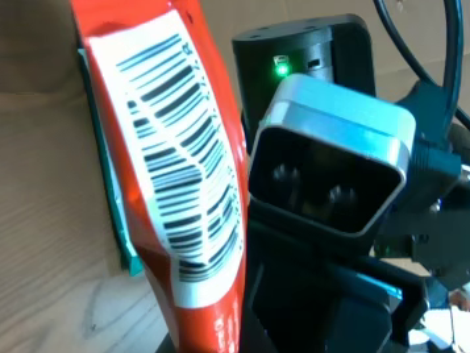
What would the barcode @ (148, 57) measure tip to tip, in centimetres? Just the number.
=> 3.7
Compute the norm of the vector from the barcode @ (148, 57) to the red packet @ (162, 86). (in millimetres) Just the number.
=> 4
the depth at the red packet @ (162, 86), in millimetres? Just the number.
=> 53
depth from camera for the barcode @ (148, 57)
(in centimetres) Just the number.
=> 5.2
